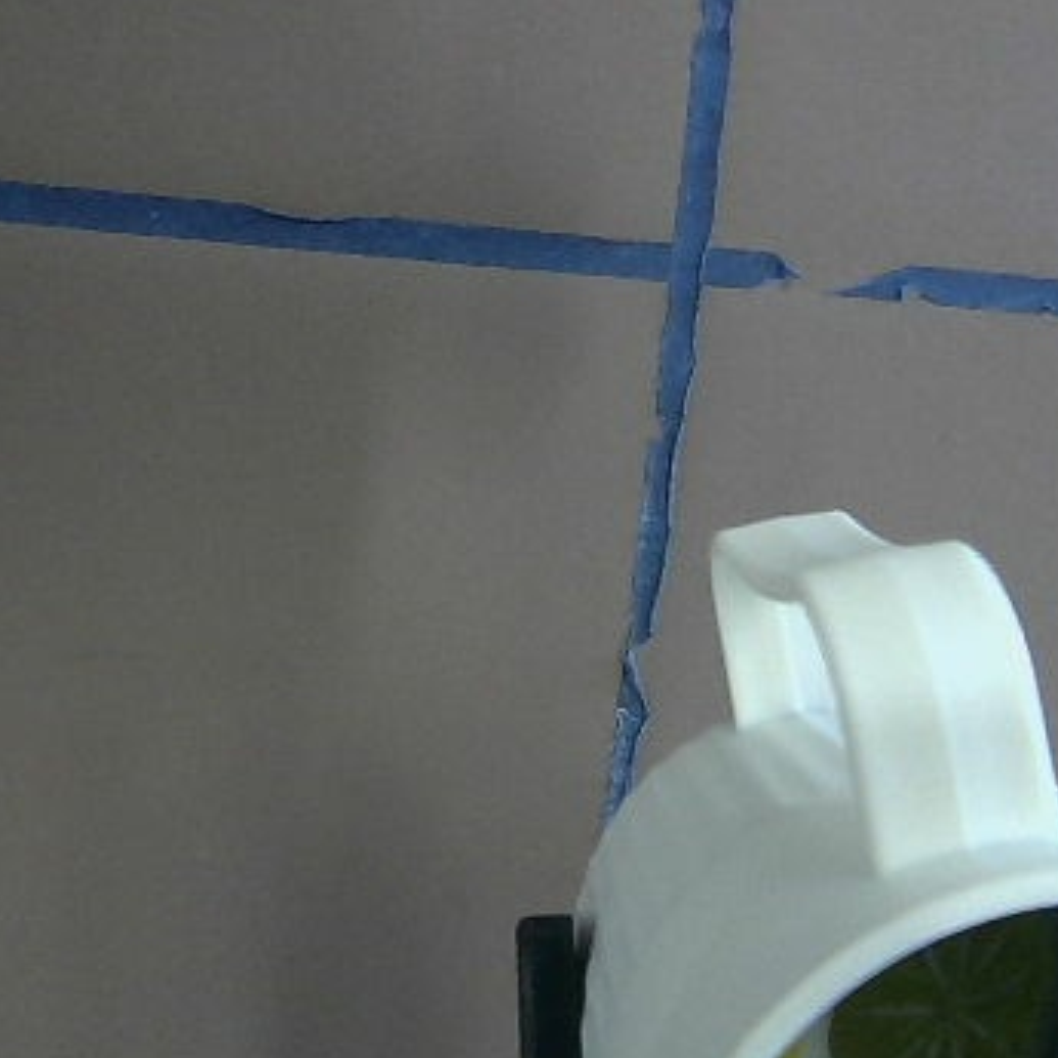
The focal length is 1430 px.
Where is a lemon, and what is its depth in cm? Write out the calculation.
Position in the image: (939, 1044)
Opposite edges: (829, 1048), (1044, 1048)
Span in pixels = 1044 − 829 = 215 px
Real span ≈ 3.4 cm
Distance = focal length × real span / span in pixels = 1430 × 3.4 / 215 = 22.6 cm
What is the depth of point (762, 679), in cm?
22.4
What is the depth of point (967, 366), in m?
0.384
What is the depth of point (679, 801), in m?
0.212
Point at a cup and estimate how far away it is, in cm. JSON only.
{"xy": [872, 814], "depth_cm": 17.6}
